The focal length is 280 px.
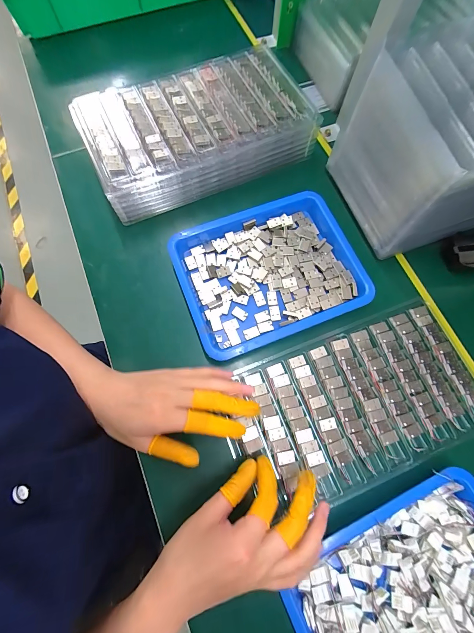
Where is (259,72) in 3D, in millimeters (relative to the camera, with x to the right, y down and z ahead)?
(32, -349, 404)

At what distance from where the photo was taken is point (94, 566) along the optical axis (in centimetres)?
22.5

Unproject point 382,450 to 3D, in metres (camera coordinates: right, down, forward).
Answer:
(0.157, 0.145, 0.306)

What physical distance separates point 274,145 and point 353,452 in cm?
38.8

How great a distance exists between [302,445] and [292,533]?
8.6 cm

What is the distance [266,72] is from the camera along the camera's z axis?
406 millimetres

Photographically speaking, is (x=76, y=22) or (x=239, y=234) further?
(x=76, y=22)

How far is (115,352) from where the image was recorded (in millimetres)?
339

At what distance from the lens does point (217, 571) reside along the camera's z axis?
8.39 inches

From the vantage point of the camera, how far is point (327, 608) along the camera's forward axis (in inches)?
10.14

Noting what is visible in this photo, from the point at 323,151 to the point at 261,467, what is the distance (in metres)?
0.441

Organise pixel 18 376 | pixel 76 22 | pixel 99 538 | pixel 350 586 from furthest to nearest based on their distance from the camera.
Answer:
pixel 76 22 > pixel 350 586 > pixel 99 538 > pixel 18 376

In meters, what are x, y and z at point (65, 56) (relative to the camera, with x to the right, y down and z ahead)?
(-0.323, -0.489, 0.533)

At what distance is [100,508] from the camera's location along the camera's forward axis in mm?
241

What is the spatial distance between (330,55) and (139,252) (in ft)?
1.385

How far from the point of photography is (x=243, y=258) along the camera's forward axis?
370 mm

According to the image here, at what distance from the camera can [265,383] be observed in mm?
325

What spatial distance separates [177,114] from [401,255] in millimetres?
353

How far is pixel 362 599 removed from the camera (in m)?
0.264

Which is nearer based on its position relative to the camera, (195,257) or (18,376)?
(18,376)

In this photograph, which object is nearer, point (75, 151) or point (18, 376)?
point (18, 376)

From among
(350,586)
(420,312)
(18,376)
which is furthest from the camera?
(420,312)

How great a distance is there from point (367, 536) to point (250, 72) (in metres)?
0.590
